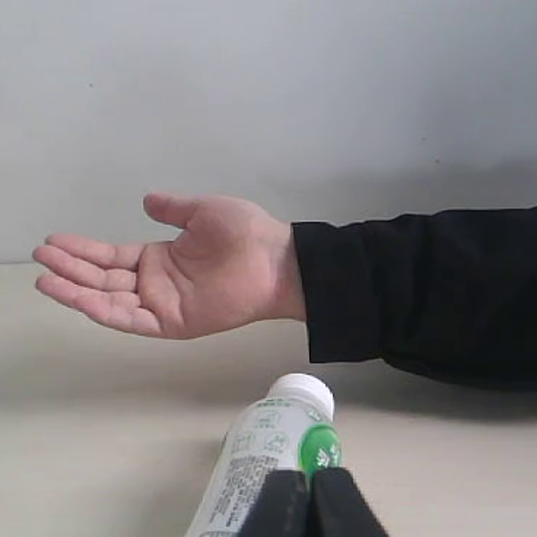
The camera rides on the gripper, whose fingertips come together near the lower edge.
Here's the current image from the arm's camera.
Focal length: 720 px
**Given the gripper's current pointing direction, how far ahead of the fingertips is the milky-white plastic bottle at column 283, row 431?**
It's 0.211 meters.

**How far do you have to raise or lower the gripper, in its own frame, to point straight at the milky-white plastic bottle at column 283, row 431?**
The gripper should go 0.100 meters down.

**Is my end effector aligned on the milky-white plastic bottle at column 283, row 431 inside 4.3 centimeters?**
No.

